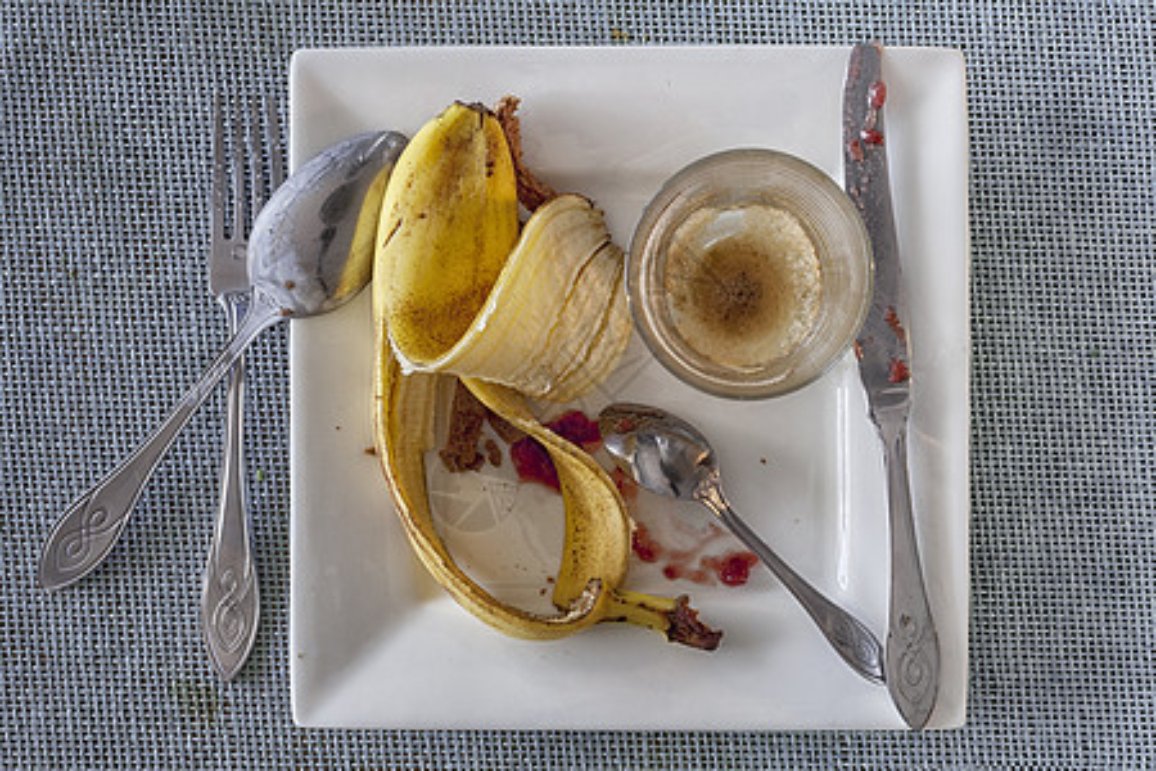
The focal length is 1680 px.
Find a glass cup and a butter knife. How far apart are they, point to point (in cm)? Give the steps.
Glass cup: at (748, 273), depth ≈ 56.3 cm
Butter knife: at (890, 384), depth ≈ 55.6 cm
Difference in the image plane ≈ 5.9 cm
Depth difference = 56.3 - 55.6 = 0.7 cm
Total distance = √(difference in the image plane² + depth difference²) = √(5.9² + 0.7²) = 5.9 cm
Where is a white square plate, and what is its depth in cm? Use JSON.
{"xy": [764, 443], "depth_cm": 57.1}
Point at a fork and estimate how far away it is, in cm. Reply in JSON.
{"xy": [232, 299], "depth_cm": 58.2}
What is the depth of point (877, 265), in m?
0.557
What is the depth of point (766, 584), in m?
0.568
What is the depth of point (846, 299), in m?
0.550
